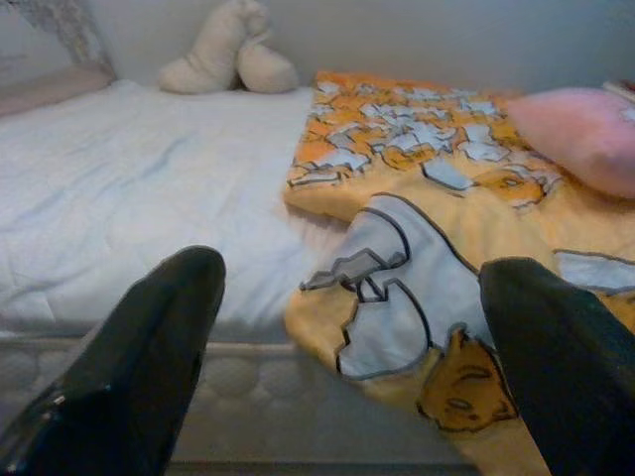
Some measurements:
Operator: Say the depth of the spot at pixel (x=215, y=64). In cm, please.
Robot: Roughly 134.8 cm
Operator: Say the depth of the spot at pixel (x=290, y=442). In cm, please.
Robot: Roughly 55.3 cm
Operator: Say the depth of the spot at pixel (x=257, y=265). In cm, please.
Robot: Roughly 50.1 cm
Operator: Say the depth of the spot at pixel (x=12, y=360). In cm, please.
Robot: Roughly 49.4 cm
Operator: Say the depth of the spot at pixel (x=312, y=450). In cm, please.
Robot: Roughly 56.2 cm
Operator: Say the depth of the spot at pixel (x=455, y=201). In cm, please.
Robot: Roughly 48.4 cm
